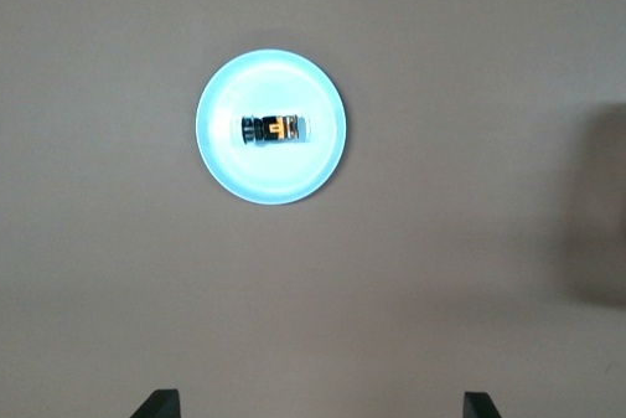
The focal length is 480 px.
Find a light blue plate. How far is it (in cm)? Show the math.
Pixel: (262, 83)
Endpoints: (270, 50), (270, 204)
Size in the image = 204 − 50 = 154 px
Real size ≈ 18.4 cm
Distance from the camera = focal length × real size / size in the image = 480 × 18.4 / 154 = 57.4 cm
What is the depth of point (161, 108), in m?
0.600
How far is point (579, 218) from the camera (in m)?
0.602
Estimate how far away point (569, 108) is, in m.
0.583
